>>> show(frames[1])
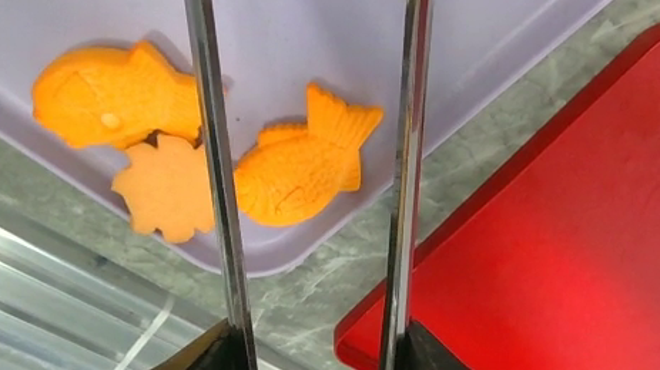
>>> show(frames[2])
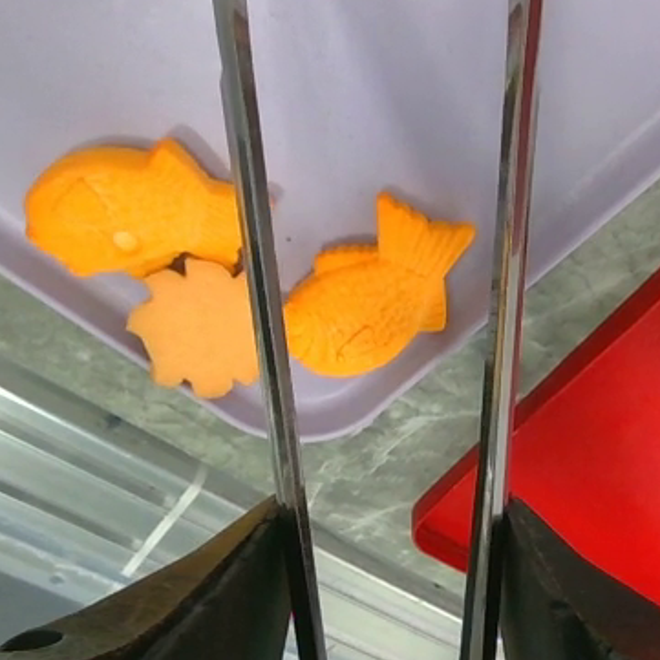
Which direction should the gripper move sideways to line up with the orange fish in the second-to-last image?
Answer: Left.
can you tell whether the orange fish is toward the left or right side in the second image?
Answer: Left.
